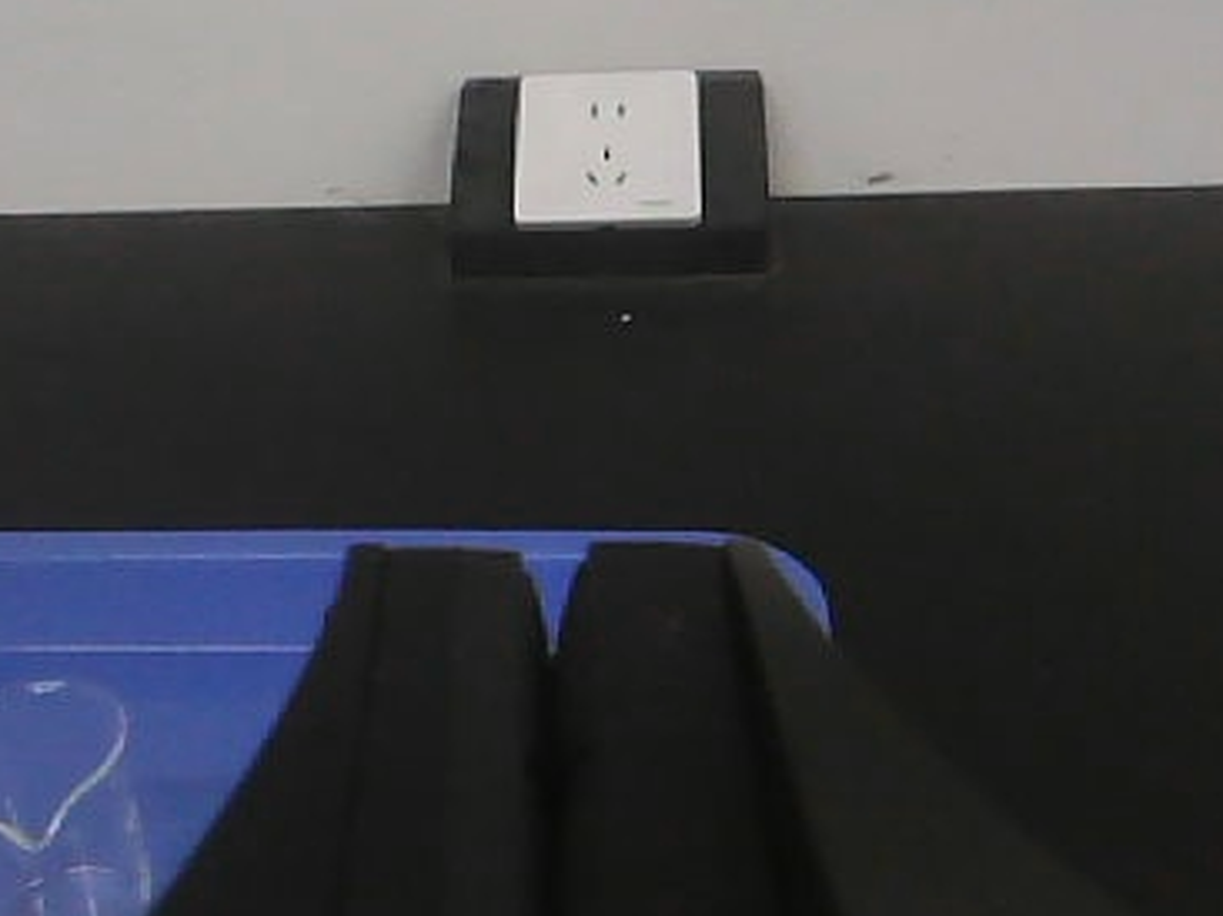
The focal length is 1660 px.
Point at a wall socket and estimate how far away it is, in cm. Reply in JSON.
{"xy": [606, 142], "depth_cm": 77.4}
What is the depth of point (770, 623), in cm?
10.5
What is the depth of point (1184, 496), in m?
0.579
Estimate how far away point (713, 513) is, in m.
0.586
